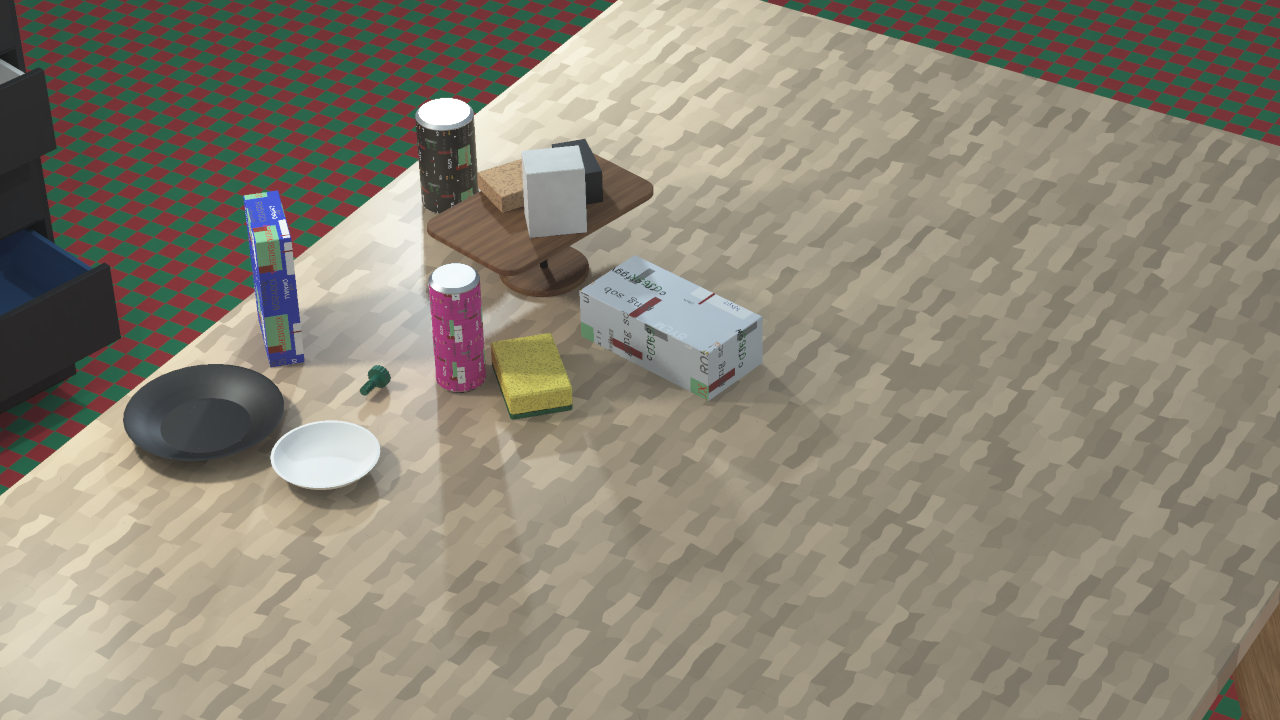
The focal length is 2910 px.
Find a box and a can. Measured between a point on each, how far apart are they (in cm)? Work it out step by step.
Box: at (671, 327), depth ~ 303.7 cm
Can: at (457, 327), depth ~ 300.0 cm
Difference across the image ~ 22.1 cm
Depth difference = 303.7 - 300.0 = 3.7 cm
Straight-line distance = sqrt(difference across the image**2 + depth difference**2) = sqrt(22.1**2 + 3.7**2) = 22.4 cm
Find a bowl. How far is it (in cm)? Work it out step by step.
Position in the image: (325, 454)
Edges: (271, 455), (379, 455)
Apparent span = 379 - 271 = 108 px
Actual span ~ 11.0 cm
Depth = focal length * actual span / apparent span = 2910 * 11.0 / 108 = 296.4 cm
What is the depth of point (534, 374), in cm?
302.7
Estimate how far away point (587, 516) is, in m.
2.885
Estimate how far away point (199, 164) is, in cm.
499.0
